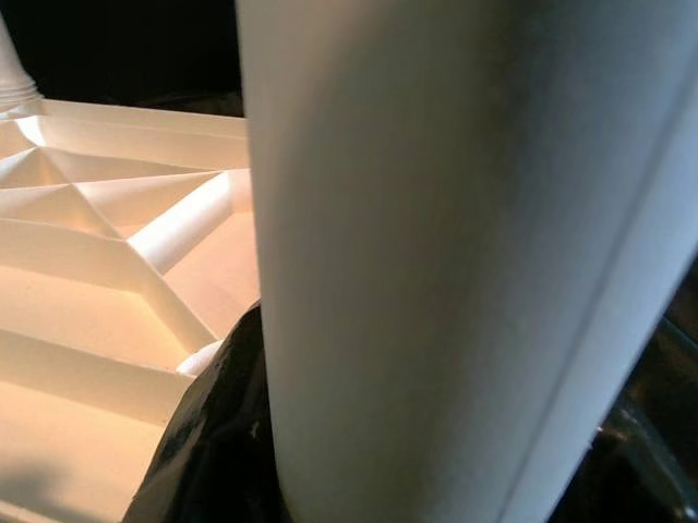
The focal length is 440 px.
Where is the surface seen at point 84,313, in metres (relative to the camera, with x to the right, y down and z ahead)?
(-0.116, 0.025, 0.190)

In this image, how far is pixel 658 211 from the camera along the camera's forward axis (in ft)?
0.152

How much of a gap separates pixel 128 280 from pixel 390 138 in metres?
0.199

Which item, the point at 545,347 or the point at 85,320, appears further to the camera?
the point at 85,320

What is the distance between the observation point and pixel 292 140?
0.046 meters

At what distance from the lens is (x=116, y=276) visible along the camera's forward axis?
0.684 ft

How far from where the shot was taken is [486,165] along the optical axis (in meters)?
0.041

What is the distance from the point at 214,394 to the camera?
62 mm

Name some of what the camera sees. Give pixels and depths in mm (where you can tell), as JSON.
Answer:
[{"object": "leg", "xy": [437, 272], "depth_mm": 46}, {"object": "ribbed underside", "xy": [98, 272]}]

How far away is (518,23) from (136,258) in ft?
0.689

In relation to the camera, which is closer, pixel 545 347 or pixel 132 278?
pixel 545 347

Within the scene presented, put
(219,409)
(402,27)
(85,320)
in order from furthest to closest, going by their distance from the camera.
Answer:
(85,320), (219,409), (402,27)

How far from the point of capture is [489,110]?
38 millimetres

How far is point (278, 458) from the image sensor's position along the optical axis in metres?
0.061

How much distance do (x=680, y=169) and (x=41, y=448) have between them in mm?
169

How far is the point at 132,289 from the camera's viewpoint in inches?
8.02

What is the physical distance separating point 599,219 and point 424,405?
0.095 ft

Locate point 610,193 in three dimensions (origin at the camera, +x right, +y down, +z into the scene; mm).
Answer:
(26, -6, 43)
